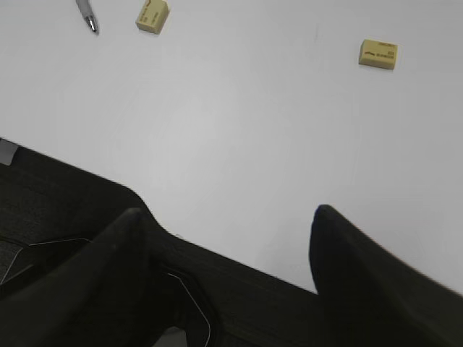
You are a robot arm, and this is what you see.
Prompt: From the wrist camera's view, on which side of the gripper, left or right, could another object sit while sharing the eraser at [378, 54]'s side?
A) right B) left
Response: A)

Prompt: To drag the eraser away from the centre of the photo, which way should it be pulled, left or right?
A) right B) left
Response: A)

